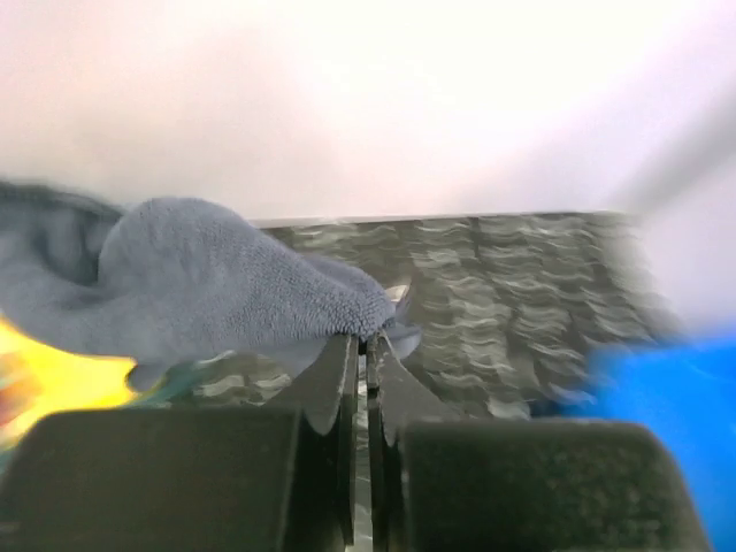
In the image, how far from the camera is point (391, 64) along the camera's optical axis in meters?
0.491

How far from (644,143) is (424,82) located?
476 millimetres

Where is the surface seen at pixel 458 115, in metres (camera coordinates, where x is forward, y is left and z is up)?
(0.591, -0.117, 0.218)

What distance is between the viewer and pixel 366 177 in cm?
66.0

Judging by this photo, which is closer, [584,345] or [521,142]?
[521,142]

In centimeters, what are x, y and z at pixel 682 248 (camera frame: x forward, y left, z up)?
(83.5, -58.9, 5.9)

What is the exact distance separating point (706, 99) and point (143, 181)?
0.837 meters

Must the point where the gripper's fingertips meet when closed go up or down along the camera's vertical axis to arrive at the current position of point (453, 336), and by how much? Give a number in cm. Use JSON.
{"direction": "down", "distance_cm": 6.5}

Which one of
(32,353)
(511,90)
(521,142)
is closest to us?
(32,353)

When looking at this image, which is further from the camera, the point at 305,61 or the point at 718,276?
the point at 718,276

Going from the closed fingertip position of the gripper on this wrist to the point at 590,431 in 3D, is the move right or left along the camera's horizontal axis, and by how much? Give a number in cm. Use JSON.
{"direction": "right", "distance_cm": 1.9}

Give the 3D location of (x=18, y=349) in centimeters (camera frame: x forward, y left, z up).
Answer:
(42.5, 33.6, -6.6)

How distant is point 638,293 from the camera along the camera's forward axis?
0.831 meters

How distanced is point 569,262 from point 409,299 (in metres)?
0.341

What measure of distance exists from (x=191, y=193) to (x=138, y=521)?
62.0 cm

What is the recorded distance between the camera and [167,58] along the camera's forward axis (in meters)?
0.418

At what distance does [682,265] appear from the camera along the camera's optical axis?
0.838 metres

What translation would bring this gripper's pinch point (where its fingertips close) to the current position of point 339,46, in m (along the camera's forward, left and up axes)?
(0.306, 0.029, 0.258)

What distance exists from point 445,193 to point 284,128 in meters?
0.318

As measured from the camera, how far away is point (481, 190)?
0.770 m

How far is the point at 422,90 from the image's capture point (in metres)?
0.536

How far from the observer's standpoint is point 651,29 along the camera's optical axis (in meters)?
0.540

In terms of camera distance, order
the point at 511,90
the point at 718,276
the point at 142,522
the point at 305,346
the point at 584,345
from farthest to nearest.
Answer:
the point at 718,276, the point at 584,345, the point at 511,90, the point at 305,346, the point at 142,522

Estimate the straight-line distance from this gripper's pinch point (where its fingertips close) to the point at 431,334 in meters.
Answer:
0.525

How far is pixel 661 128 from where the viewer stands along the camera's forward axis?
736 mm

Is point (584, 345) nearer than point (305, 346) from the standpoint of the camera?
No

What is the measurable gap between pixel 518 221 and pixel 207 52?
1.981ft
